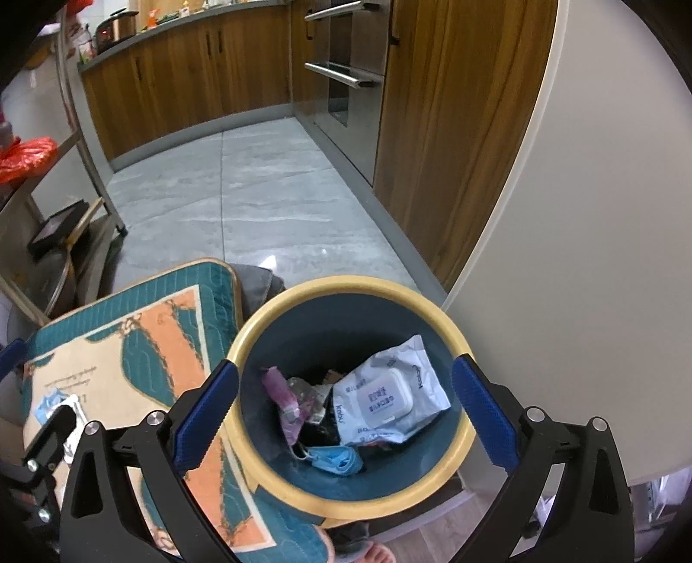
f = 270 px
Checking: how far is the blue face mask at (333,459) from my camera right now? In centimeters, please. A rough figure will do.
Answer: 33 cm.
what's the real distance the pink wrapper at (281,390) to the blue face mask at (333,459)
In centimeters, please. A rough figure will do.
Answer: 13 cm.
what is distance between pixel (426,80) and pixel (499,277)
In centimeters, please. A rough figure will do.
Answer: 37 cm.
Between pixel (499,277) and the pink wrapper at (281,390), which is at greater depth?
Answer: The pink wrapper at (281,390).
